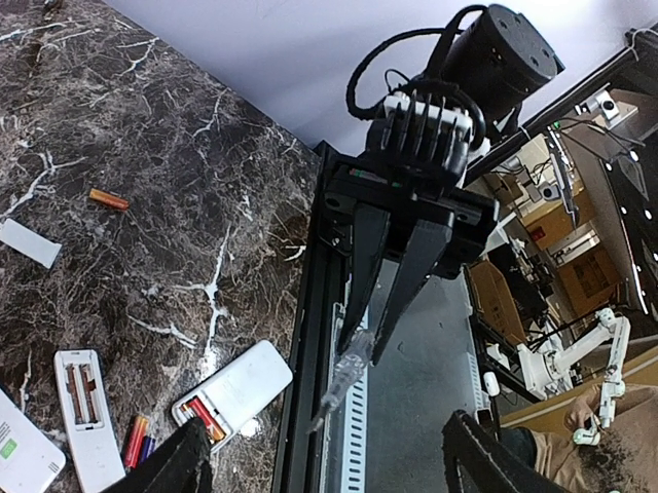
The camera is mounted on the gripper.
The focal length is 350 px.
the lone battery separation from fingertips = 12.9 inches
